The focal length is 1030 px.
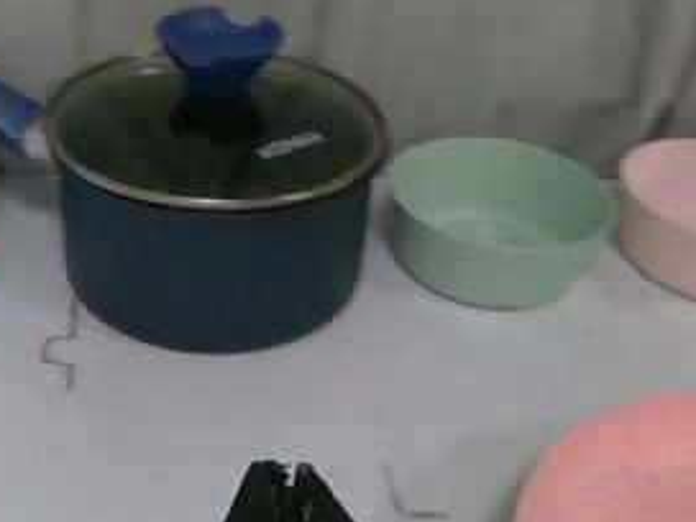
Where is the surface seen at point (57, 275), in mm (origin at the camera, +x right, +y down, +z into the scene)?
(-157, 8, 539)

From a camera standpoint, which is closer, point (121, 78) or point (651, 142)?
point (121, 78)

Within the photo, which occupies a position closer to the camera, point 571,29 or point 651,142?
point 571,29

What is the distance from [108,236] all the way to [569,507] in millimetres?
227

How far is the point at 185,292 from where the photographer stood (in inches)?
18.57

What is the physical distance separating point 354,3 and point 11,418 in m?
0.283

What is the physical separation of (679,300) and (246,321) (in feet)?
0.794

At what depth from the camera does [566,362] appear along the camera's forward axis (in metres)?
0.526

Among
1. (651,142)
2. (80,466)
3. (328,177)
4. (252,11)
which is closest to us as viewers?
(80,466)

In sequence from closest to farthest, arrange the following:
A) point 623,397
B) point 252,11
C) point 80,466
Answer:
point 80,466, point 623,397, point 252,11

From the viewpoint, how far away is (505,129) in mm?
637

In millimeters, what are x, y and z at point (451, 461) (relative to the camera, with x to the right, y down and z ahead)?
(43, 87, 457)

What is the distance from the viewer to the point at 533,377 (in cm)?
51.4

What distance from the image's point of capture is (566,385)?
20.11 inches

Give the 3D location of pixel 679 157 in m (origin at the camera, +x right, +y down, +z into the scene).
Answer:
(0.192, -0.061, 0.643)

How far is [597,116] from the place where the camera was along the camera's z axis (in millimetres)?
644

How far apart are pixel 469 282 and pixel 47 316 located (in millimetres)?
219

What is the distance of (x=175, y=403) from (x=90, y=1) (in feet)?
0.733

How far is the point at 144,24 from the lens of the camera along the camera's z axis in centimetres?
54.4

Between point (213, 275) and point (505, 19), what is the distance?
229mm

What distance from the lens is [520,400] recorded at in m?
0.497

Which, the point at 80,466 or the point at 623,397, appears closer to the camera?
the point at 80,466

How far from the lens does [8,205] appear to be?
0.591m
